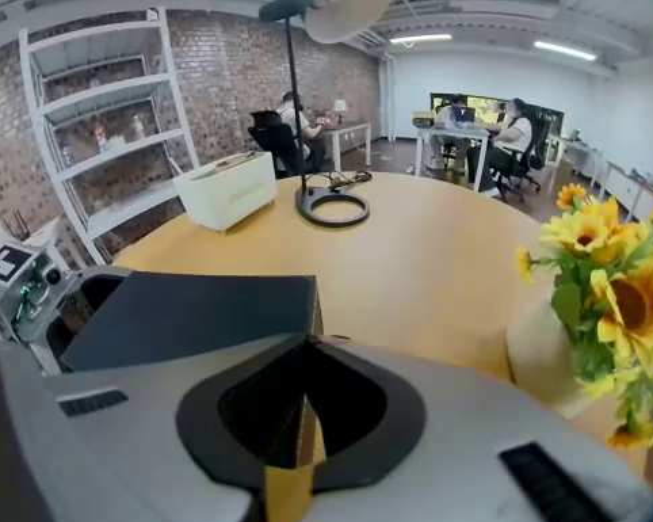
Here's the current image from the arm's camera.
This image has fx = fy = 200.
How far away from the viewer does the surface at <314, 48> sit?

88.9 inches

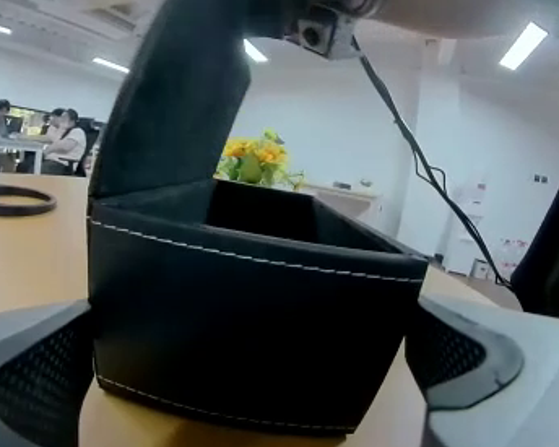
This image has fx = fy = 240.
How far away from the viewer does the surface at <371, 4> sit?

5.1 inches

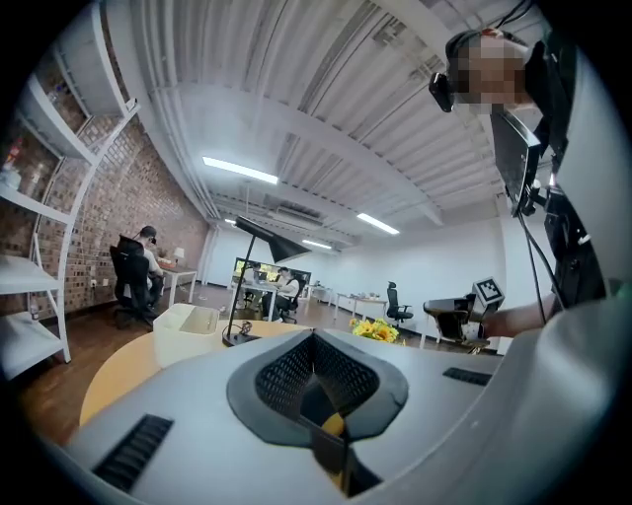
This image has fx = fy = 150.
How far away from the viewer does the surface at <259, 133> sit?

71.6 inches

